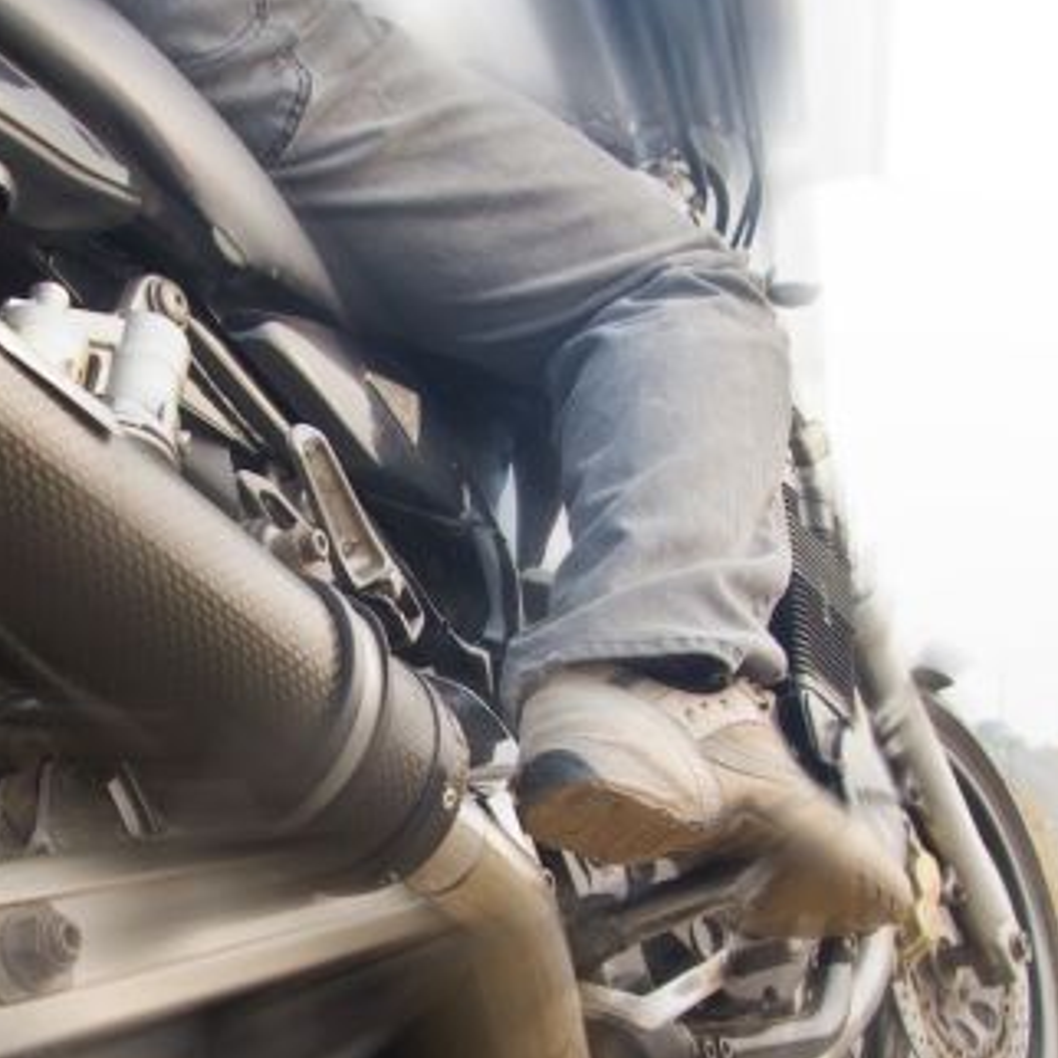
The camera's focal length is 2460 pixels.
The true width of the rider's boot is 10 centimeters.
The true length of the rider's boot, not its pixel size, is 23 centimeters.
